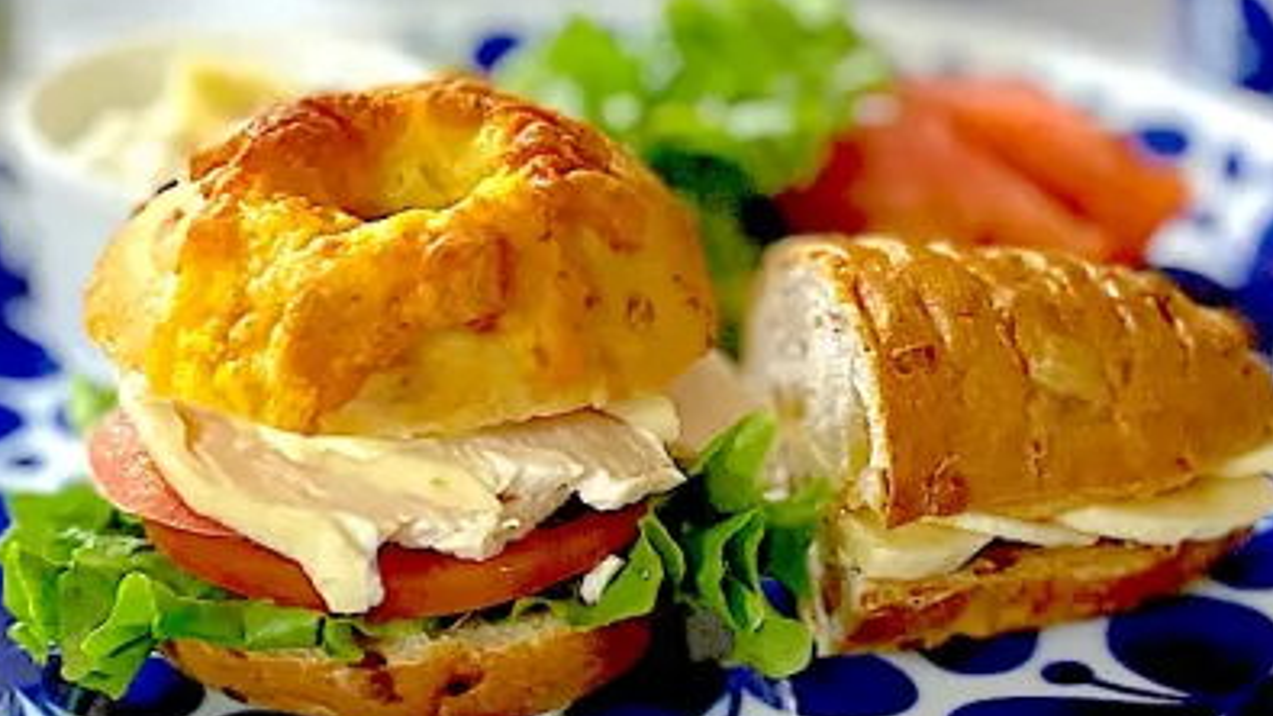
Judging by eye, the bagel sandwich at pixel <407, 427> is 0.491 m from the camera.
